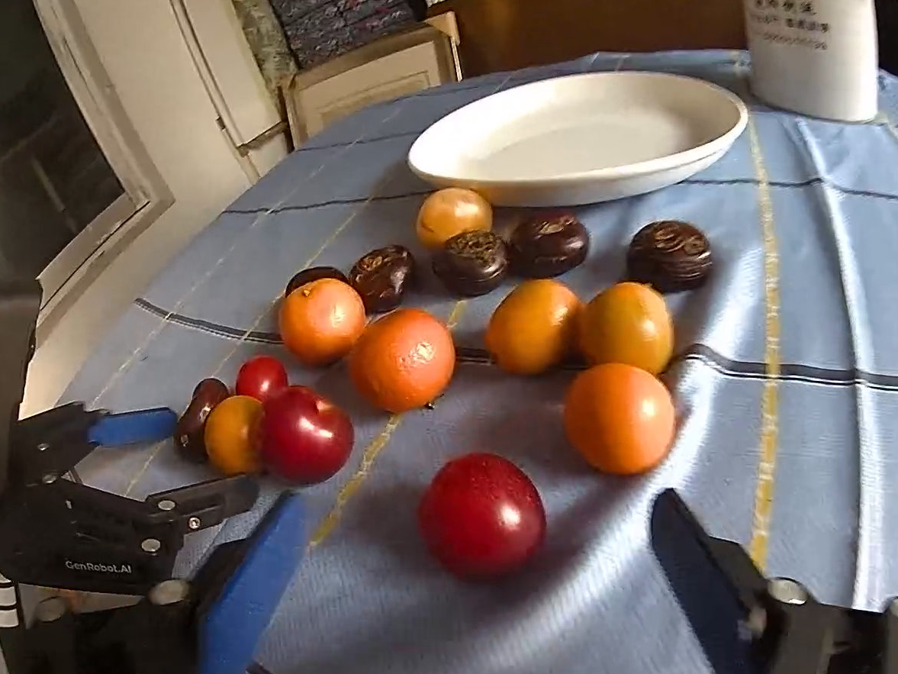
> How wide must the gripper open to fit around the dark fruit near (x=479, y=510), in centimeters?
4
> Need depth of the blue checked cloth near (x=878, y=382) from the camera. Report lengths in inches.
5
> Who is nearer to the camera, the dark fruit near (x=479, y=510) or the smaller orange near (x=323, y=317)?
dark fruit
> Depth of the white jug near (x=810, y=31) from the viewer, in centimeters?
25
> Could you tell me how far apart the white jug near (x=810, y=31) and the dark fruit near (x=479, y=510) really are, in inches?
18
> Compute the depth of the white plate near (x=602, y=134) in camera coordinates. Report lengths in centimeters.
34
